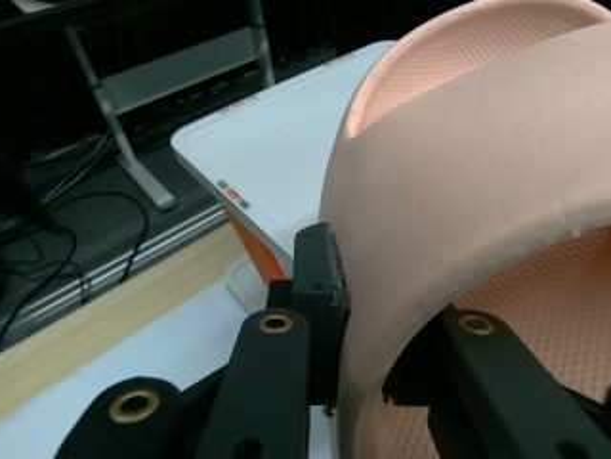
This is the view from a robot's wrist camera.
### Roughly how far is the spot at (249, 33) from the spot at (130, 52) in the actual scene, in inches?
Roughly 20.3 inches

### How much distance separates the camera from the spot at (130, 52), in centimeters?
Roughly 174.6 centimeters

